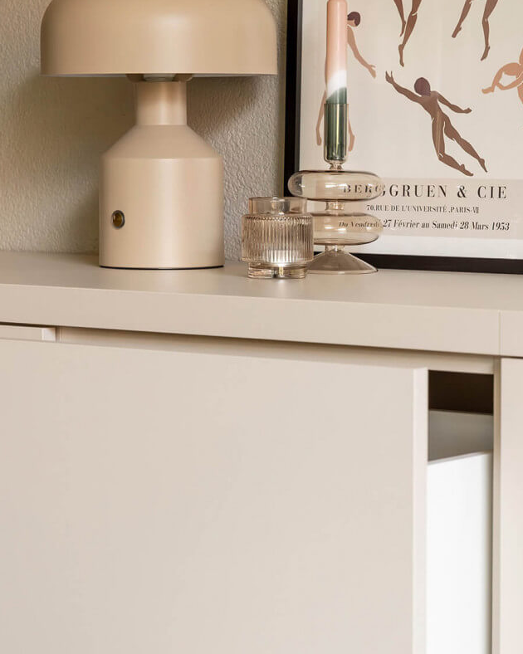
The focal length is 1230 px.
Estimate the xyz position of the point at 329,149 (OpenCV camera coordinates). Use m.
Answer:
(0.06, -0.16, 1.08)

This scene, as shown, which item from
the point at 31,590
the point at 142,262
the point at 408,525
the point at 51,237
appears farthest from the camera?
the point at 51,237

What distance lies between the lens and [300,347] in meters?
0.90

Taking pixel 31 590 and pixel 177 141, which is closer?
pixel 31 590

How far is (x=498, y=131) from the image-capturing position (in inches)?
44.5

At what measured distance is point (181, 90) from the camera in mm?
1172

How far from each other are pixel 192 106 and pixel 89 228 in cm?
19

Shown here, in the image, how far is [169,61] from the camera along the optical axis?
1.08m

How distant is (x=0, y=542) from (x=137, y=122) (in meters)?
0.43

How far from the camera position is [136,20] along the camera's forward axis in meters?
1.08

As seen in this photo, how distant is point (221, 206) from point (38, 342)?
0.29 metres

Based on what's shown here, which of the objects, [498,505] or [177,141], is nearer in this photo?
[498,505]

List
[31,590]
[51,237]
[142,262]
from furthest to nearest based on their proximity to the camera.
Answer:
1. [51,237]
2. [142,262]
3. [31,590]

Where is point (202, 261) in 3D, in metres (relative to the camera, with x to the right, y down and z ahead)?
(-0.05, -0.06, 1.13)

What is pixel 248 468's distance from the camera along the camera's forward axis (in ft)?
2.74

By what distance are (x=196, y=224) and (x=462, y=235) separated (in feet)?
0.82

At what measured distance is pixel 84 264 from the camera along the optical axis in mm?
1213

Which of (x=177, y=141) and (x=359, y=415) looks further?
(x=177, y=141)

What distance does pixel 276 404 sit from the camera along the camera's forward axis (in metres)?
0.82

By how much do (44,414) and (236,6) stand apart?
0.43 meters

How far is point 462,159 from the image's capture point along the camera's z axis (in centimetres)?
115

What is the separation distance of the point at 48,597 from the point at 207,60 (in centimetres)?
48

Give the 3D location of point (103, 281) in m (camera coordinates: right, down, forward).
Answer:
(-0.13, -0.04, 1.03)
